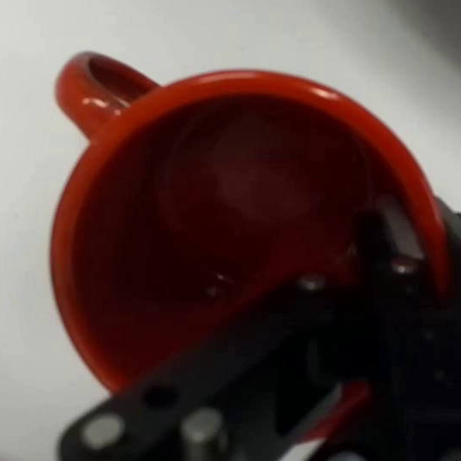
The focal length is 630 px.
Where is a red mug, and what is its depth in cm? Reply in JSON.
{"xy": [237, 162], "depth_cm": 19.5}
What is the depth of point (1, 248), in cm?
22.7
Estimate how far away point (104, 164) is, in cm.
14.3
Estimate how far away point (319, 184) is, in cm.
19.8
